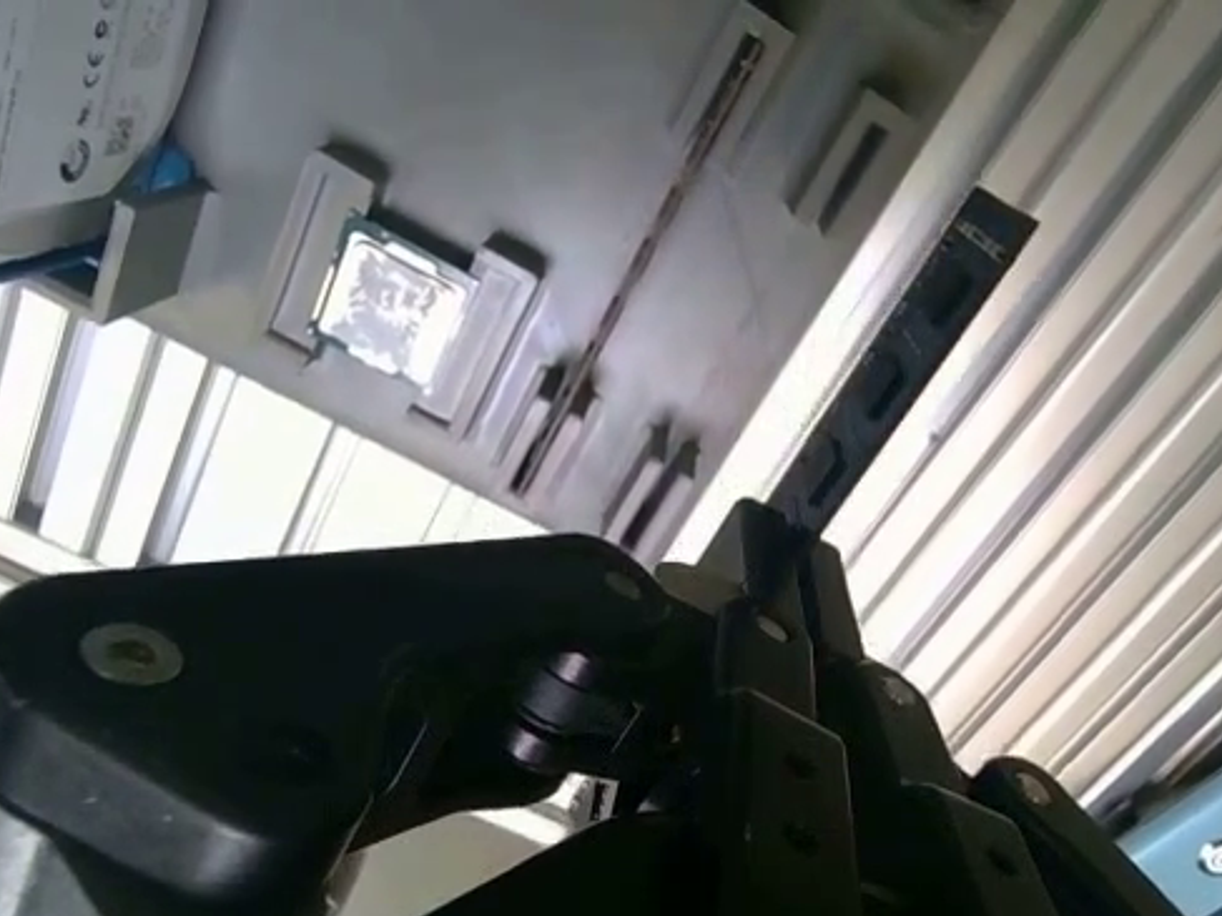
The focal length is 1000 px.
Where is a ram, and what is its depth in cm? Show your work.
Pixel: (907, 350)
Opposite edges: (796, 520), (1008, 203)
Size in the image = sqrt((1008 - 796)^2 + (520 - 203)^2) = 381 px
Real size: about 5.4 cm
Distance from the camera = focal length * real size / size in the image = 1000 * 5.4 / 381 = 14.2 cm
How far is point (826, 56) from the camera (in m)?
0.252
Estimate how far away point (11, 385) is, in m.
0.301
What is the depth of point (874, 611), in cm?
34.1
